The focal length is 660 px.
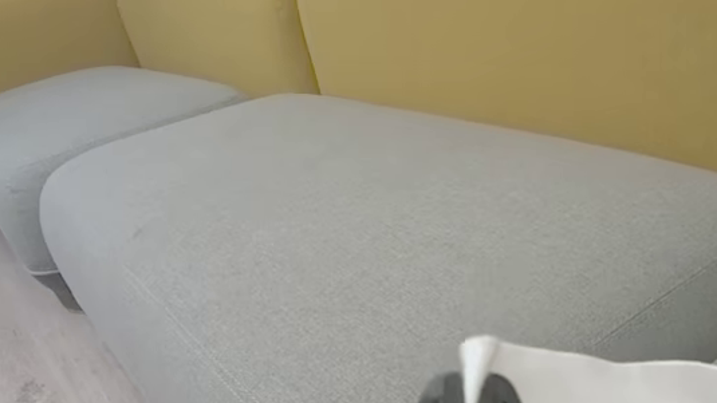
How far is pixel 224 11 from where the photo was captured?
5.632 ft

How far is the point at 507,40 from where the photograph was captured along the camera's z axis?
958 millimetres

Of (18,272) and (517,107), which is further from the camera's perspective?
(18,272)

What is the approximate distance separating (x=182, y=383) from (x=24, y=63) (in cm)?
202.4

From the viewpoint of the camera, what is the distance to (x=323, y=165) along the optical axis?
0.880 metres

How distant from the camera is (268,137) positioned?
3.527ft

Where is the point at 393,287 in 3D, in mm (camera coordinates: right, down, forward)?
(29, 72, 554)

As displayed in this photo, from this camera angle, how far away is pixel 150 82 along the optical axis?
1.829m

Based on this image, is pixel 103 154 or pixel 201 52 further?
pixel 201 52

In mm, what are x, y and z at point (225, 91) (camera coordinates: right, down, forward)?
(-290, -236, 1608)

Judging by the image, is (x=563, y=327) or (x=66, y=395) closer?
(x=563, y=327)

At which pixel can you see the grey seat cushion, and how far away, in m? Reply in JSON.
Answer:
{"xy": [410, 218], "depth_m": 0.667}

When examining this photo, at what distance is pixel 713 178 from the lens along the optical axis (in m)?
0.671

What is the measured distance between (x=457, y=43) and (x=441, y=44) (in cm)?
3.9

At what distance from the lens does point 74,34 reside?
237.6 cm

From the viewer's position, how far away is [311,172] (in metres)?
0.868

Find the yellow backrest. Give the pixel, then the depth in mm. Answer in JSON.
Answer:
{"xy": [654, 6], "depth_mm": 739}

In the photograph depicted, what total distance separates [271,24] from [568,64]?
2.742ft

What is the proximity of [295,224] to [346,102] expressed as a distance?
0.569m
